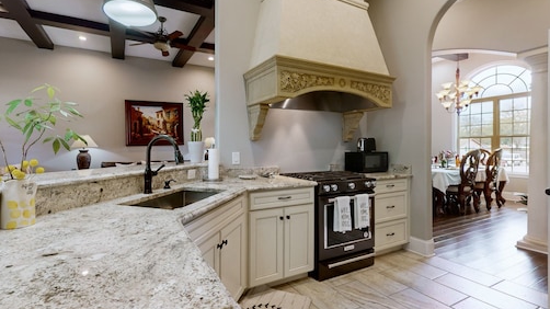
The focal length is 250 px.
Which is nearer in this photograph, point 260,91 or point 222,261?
point 222,261

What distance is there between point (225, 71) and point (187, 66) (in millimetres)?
4066

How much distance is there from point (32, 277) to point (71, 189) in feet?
2.77

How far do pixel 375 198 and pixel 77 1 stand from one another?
4827 millimetres

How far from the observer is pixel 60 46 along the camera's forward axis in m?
4.62

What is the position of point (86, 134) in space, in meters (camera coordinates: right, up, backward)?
(-4.04, 0.43, -4.92)

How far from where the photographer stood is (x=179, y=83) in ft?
19.4

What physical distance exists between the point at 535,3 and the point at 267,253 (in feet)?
14.5

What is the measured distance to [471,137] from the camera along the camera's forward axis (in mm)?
7089

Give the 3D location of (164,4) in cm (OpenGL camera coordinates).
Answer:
(-156, 210, -333)

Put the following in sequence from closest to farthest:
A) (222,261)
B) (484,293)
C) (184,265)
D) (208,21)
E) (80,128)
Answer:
(184,265), (222,261), (484,293), (208,21), (80,128)

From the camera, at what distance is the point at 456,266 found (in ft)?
9.48

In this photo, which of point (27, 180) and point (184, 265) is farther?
point (27, 180)

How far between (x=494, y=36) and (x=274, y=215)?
4.00m

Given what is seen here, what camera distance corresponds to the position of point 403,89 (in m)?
3.34

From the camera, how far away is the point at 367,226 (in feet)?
8.98

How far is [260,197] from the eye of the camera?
86.4 inches

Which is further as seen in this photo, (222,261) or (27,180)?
(222,261)

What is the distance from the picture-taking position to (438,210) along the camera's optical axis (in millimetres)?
5050

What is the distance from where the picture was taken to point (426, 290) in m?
2.42

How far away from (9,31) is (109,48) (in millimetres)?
1584

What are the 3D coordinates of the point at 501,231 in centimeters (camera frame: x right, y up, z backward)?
(312, -107, -401)

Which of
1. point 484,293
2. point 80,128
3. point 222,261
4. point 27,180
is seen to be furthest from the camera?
point 80,128
